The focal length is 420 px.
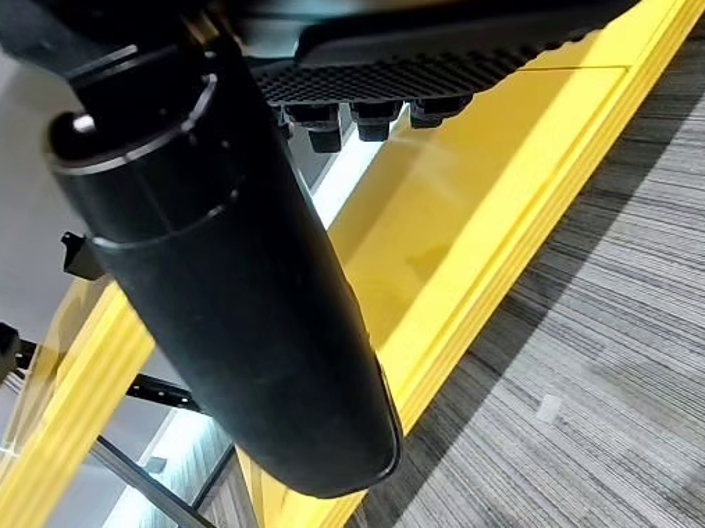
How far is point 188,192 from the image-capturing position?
55 mm

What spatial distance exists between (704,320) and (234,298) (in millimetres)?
692

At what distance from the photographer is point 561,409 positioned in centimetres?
64.2

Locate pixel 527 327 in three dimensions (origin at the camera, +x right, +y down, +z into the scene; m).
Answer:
(0.298, 0.106, 0.732)

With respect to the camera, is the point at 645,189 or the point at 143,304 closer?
the point at 143,304

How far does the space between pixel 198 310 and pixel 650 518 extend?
663 millimetres

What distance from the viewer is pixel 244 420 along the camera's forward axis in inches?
3.24

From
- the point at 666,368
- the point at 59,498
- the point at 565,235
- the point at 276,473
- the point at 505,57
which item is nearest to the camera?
the point at 505,57

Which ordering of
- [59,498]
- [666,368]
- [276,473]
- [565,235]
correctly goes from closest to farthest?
[276,473]
[59,498]
[666,368]
[565,235]

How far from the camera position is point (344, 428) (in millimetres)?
90

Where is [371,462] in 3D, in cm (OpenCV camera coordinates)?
(0.4, 4.6, 10.0)

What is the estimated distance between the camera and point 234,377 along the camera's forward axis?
75 millimetres

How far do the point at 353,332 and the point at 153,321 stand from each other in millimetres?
37

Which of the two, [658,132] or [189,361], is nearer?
[189,361]

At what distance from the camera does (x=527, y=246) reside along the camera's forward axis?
0.558 metres

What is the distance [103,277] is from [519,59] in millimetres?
524

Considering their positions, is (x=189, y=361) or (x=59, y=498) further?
(x=59, y=498)

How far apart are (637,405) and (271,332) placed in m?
0.663

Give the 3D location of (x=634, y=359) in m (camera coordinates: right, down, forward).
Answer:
(0.391, 0.131, 0.602)

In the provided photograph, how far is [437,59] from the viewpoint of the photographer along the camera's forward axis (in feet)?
0.203

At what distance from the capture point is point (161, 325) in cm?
6.9

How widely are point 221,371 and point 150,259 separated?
25mm

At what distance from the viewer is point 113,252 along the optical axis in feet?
0.199
